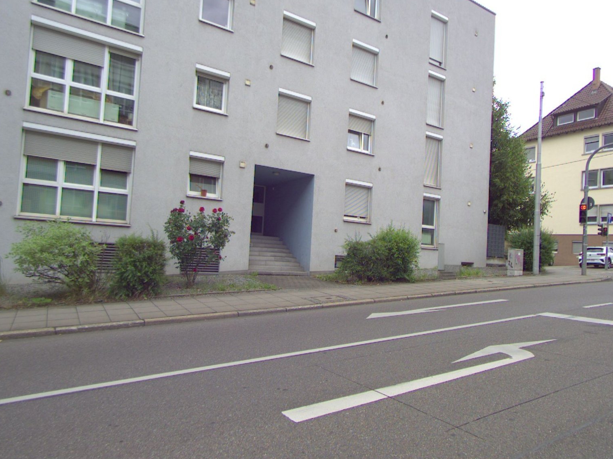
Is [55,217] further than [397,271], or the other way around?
[397,271]

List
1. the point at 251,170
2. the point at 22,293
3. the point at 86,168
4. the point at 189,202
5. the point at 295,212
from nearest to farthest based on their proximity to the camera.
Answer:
the point at 22,293 → the point at 86,168 → the point at 189,202 → the point at 251,170 → the point at 295,212

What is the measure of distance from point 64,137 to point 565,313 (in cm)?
1276

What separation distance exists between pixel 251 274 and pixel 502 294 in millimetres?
7371

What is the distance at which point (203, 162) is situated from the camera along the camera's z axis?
42.2 ft

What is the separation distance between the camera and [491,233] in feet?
70.6

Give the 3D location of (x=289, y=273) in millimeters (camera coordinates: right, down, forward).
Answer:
(-608, 1515, 14130)

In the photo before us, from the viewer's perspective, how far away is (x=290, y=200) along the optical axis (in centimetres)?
1626

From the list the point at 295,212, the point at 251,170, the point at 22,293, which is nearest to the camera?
the point at 22,293

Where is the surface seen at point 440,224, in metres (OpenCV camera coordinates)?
(6.29, -0.24, 19.01)

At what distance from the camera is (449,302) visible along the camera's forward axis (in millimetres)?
9632

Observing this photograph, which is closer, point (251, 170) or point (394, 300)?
point (394, 300)

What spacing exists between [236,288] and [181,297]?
1717 millimetres

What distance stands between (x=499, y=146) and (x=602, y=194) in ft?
58.3

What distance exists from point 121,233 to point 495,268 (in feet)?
48.9

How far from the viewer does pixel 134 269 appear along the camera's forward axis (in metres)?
9.15

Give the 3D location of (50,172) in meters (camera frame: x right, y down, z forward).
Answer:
(-6.99, -1.49, 10.59)

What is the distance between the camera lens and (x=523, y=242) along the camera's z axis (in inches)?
744

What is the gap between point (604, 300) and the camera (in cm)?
1016

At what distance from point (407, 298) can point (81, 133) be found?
32.3 ft

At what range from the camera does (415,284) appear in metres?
12.5

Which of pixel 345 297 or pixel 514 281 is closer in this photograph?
pixel 345 297

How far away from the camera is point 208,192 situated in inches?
511
